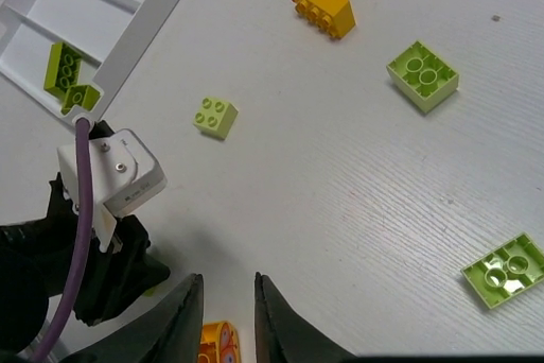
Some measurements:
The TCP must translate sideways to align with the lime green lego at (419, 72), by 14.3 cm right.
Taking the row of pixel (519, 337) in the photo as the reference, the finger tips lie above it.
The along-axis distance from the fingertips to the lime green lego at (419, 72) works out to 23.0 cm.
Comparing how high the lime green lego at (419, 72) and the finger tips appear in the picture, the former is higher.
